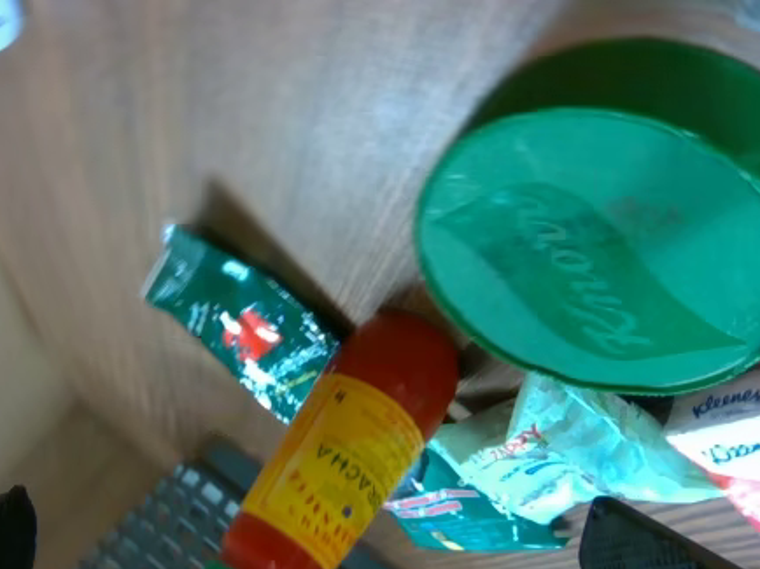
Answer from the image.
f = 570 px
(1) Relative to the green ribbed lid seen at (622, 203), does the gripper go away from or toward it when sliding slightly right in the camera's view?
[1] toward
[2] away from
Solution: [1]
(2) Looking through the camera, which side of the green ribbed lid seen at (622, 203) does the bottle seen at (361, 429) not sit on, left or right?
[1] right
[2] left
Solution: [1]
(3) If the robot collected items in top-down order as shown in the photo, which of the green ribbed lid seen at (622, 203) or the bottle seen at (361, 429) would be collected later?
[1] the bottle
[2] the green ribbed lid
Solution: [1]
